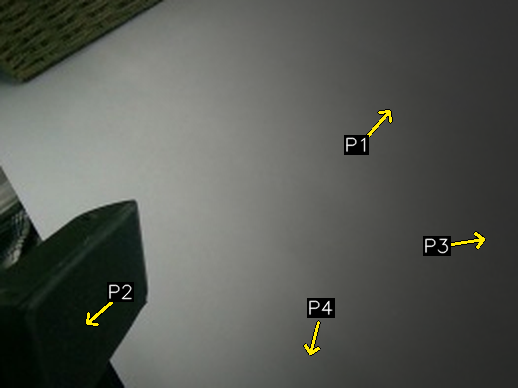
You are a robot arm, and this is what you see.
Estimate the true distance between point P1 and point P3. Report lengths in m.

0.105 m.

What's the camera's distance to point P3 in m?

0.214 m.

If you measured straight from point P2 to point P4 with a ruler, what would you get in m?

0.154 m.

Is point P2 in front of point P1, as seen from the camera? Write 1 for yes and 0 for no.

1

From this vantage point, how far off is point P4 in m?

0.208 m.

